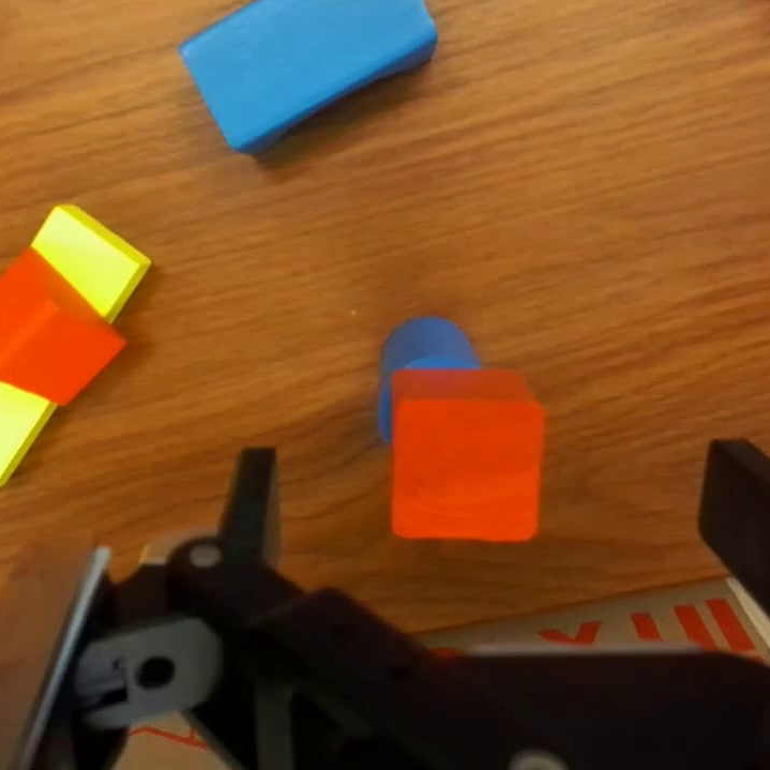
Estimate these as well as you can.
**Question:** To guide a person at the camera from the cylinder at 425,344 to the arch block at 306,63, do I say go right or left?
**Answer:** left

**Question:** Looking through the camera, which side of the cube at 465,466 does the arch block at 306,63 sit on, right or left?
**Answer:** left

